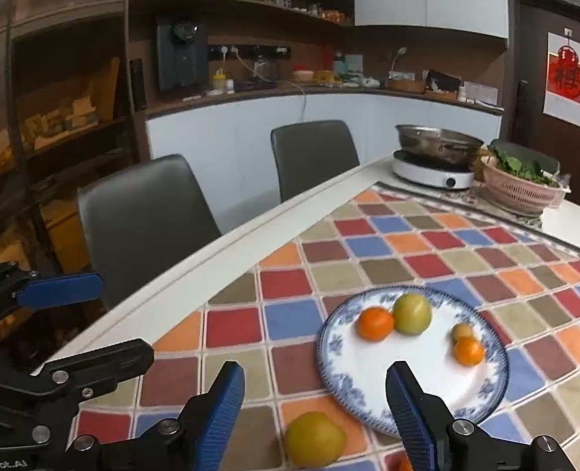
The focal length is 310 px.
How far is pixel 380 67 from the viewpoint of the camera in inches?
78.43

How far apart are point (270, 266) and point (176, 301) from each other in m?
0.15

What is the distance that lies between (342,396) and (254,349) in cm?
11.7

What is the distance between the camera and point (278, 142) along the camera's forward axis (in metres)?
0.90

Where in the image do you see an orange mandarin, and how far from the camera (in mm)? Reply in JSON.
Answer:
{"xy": [375, 323], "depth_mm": 309}

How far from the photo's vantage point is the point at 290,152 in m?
0.93

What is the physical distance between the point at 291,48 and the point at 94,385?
2.14 m

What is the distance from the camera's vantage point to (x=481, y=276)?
1.367 feet

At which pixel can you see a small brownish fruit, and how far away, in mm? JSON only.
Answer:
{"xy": [461, 331], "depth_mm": 295}

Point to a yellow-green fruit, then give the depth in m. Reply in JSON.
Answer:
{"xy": [314, 440], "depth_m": 0.186}

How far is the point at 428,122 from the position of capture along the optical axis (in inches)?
68.26

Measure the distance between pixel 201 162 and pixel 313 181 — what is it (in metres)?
0.41

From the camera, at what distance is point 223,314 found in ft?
1.24

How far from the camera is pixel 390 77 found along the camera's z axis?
6.373 feet

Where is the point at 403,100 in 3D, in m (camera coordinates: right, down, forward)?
(0.710, -0.912, 1.776)

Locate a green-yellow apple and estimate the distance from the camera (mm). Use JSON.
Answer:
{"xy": [412, 313], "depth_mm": 308}

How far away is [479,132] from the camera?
1.55 meters

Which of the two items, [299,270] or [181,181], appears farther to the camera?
[181,181]

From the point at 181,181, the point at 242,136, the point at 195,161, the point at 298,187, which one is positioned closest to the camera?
the point at 181,181

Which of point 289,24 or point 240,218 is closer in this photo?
point 240,218

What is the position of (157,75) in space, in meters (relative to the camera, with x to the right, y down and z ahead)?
(-0.609, -0.752, 1.175)
